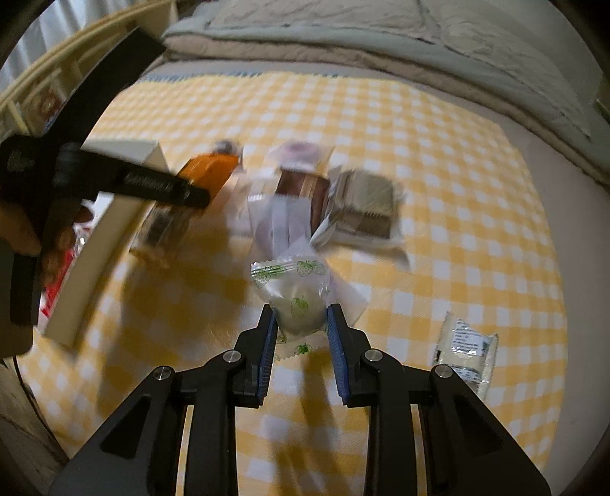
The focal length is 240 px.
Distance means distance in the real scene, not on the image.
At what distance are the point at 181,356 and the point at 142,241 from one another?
96 mm

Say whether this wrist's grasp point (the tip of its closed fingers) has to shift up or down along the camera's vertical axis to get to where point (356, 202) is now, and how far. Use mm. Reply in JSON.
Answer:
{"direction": "up", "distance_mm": 76}

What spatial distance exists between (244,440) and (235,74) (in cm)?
62.6

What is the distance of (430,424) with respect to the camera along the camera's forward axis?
0.048 m

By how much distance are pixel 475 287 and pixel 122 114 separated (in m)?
0.688

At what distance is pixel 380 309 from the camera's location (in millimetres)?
174

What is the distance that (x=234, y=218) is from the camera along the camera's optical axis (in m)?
0.220

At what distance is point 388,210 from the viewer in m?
0.184

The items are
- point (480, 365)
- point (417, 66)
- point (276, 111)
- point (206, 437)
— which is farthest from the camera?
point (417, 66)

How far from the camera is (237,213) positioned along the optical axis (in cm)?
22.3

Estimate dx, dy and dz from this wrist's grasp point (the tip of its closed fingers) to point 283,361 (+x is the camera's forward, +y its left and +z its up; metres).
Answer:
(0.027, 0.013, -0.045)

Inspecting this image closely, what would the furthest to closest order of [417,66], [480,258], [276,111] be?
1. [417,66]
2. [276,111]
3. [480,258]

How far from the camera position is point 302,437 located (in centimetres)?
12.7

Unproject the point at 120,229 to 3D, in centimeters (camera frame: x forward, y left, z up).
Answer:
(21.0, 20.4, 2.3)

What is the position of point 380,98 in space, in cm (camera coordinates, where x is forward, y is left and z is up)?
(32.2, -14.0, 25.9)

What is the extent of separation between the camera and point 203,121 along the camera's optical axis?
0.321m

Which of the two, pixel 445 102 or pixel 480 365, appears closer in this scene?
pixel 480 365

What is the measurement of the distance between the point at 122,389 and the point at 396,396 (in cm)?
21.8

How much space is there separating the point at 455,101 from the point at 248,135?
0.521m

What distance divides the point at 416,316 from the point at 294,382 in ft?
0.361

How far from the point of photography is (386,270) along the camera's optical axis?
0.190m

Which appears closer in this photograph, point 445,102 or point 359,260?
point 359,260

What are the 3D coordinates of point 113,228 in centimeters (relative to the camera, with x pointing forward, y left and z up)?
(19.8, 20.5, 2.3)

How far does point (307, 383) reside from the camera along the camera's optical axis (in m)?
0.148

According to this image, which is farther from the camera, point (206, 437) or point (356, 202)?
point (356, 202)

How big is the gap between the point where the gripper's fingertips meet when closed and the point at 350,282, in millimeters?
70

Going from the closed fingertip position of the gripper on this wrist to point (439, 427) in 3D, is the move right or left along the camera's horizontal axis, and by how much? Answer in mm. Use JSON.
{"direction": "right", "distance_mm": 38}
